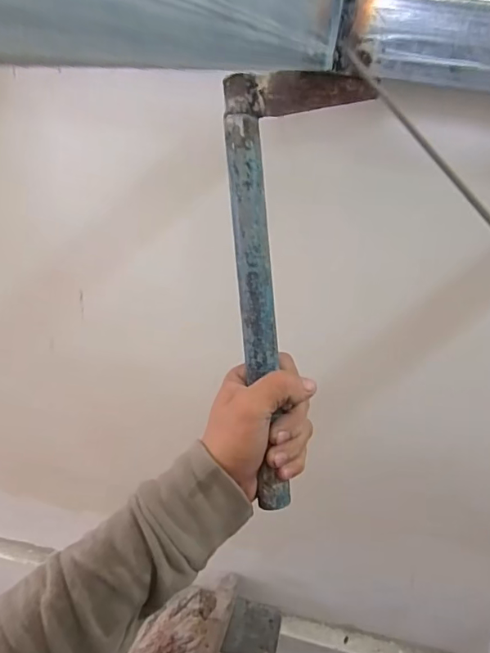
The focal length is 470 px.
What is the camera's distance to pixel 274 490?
1.190ft

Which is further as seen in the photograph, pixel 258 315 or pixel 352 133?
pixel 352 133

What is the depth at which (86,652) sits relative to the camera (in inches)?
11.86

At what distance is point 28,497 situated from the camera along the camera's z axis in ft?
2.892

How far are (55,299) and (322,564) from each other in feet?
2.032

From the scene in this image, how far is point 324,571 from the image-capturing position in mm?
808

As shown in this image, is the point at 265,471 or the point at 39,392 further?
the point at 39,392

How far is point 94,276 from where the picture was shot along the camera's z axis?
0.622m

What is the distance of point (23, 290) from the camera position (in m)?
0.658

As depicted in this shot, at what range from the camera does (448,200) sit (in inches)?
19.08

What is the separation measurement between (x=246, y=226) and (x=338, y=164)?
0.642 feet

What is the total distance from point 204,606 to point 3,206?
560 millimetres

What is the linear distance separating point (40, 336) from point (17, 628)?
464 millimetres

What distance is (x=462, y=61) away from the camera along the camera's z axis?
31.6 cm

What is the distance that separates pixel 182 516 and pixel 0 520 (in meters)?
0.754

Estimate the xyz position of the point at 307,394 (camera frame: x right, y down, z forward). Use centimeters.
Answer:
(4.8, 5.1, 35.4)

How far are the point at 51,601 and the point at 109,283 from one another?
0.400m

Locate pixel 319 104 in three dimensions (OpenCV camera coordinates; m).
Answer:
(0.056, -0.165, 0.352)

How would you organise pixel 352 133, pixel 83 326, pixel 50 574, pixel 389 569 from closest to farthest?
pixel 50 574, pixel 352 133, pixel 83 326, pixel 389 569

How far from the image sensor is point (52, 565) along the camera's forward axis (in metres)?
0.319

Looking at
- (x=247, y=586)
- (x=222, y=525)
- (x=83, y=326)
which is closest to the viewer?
(x=222, y=525)

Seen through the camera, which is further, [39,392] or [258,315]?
[39,392]

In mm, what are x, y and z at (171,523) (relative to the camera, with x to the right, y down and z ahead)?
(-51, 138, 329)
